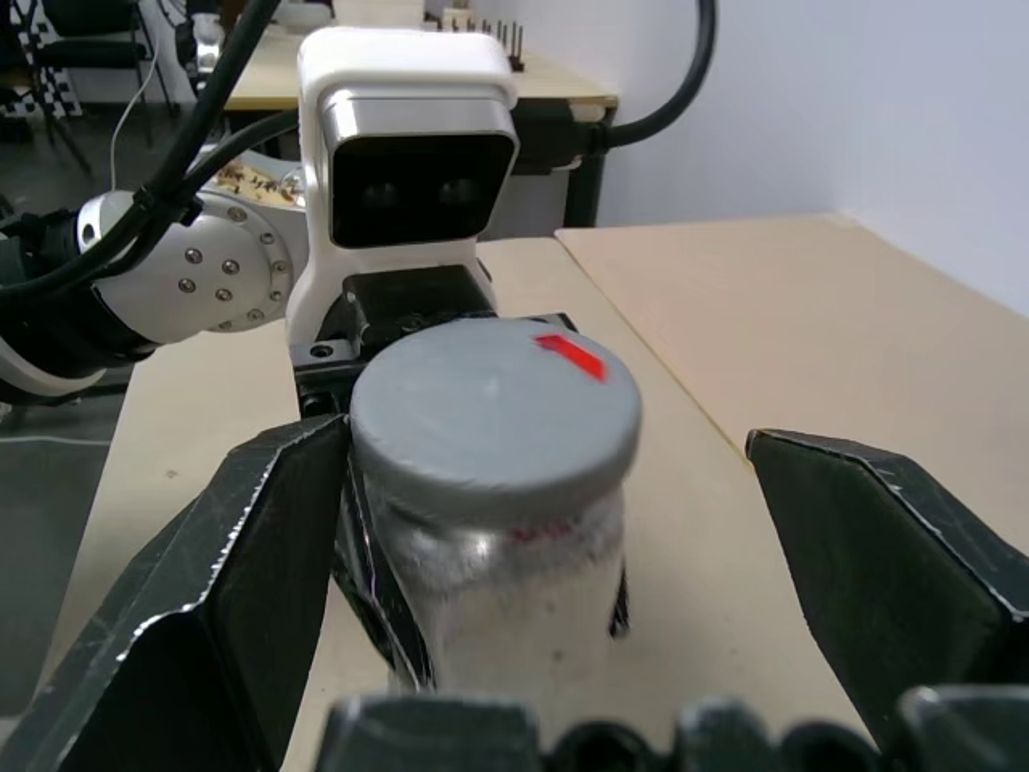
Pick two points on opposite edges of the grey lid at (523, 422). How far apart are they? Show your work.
Actual span ≈ 4.5 cm
Edge pixels: (352, 422), (640, 422)
Span in pixels = 640 - 352 = 288 px
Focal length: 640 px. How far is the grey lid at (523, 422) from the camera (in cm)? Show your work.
Depth = focal length · actual span / span in pixels = 640 · 4.5 / 288 = 10.0 cm
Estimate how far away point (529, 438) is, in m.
0.095
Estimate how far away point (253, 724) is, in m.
0.063
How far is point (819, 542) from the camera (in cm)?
8.4
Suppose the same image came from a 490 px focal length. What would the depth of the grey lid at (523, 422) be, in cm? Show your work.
Depth = focal length · actual span / span in pixels = 490 · 4.5 / 288 = 7.7 cm
